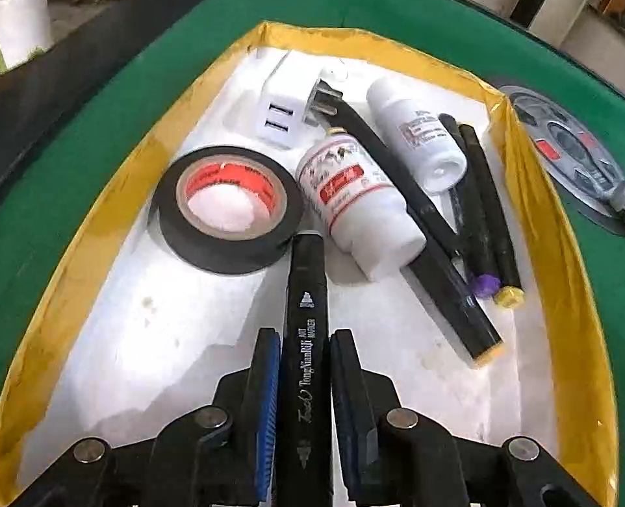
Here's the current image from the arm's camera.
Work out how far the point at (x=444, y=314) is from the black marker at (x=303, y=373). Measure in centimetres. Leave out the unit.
8.8

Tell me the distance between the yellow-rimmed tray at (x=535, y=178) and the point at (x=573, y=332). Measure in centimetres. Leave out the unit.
9.7

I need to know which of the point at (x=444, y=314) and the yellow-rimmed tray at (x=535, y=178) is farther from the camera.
yellow-rimmed tray at (x=535, y=178)

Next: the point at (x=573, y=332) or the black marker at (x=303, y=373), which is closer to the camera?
black marker at (x=303, y=373)

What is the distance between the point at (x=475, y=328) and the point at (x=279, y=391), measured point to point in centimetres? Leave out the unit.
10.0

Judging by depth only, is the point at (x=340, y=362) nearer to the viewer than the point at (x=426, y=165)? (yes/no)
yes

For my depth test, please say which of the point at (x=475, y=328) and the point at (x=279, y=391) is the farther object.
point at (x=475, y=328)

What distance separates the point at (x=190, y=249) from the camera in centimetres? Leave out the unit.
14.8

